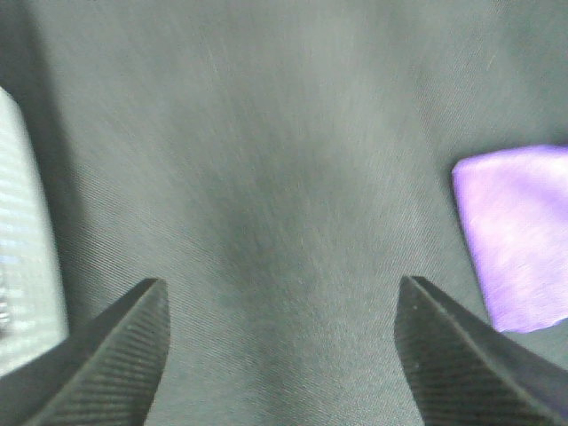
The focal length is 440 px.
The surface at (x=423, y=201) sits 0.39 metres from the camera.
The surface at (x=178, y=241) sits 0.38 metres from the camera.
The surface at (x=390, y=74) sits 0.41 metres from the camera.
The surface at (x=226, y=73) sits 0.40 metres from the camera.
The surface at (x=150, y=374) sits 0.10 metres from the camera.
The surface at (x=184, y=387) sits 0.36 metres from the camera.
